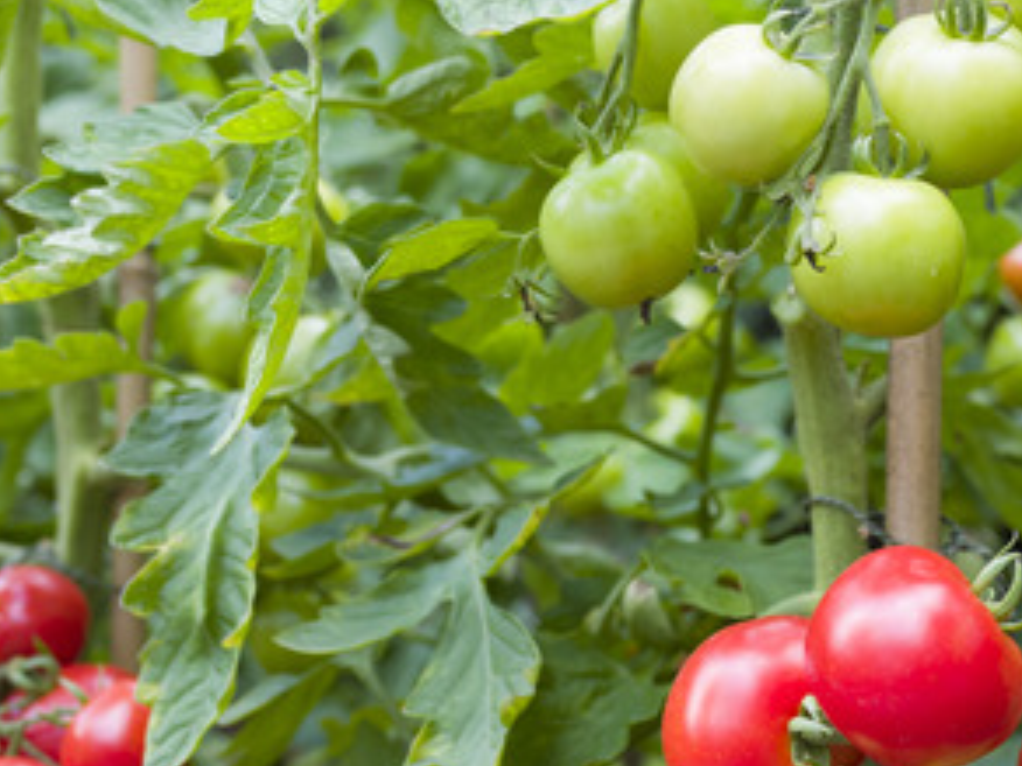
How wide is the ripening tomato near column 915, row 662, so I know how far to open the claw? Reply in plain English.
It's about 0.065 metres across.

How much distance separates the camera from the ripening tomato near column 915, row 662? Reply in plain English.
About 0.714 metres from the camera.

